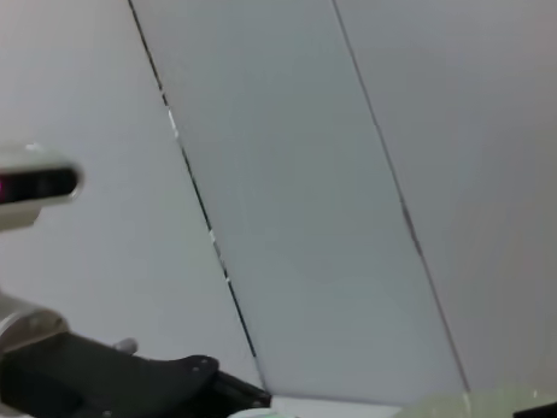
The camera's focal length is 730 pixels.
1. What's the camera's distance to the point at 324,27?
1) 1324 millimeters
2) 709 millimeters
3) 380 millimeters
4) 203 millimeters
2
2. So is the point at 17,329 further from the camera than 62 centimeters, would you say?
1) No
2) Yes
1
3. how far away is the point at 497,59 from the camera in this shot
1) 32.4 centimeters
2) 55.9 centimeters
2
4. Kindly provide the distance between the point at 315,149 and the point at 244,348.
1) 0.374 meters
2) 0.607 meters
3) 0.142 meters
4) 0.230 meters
1
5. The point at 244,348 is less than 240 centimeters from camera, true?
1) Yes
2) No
1
